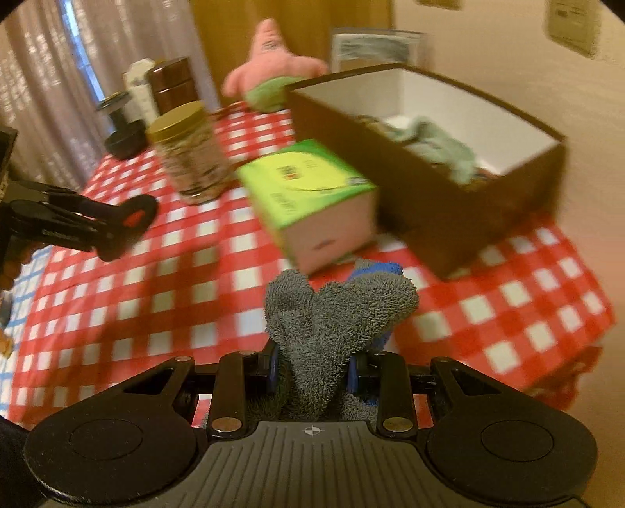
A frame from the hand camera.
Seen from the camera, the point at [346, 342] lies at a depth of 108 mm.
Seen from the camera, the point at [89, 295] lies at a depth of 329 mm.
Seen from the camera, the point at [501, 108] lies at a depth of 305 mm.
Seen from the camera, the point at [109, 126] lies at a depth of 520 mm.
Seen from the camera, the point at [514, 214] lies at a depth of 272 mm.
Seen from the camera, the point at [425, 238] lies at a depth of 267 mm.
